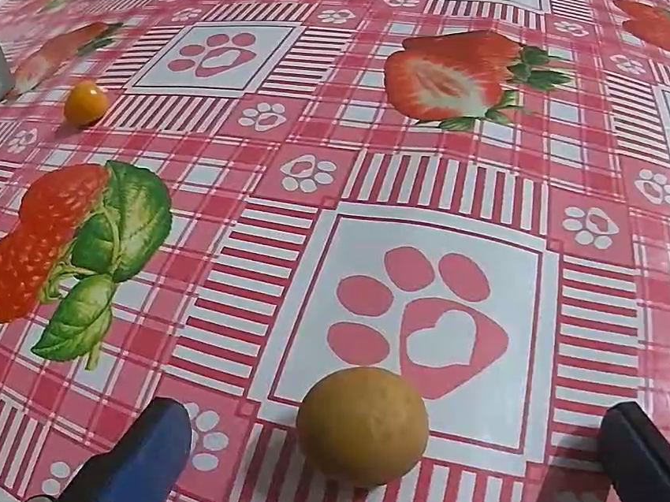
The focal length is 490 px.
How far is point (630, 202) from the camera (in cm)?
15.9
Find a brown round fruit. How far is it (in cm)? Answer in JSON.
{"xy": [362, 425], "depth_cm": 9.0}
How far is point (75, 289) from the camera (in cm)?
13.4
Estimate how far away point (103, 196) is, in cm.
15.9
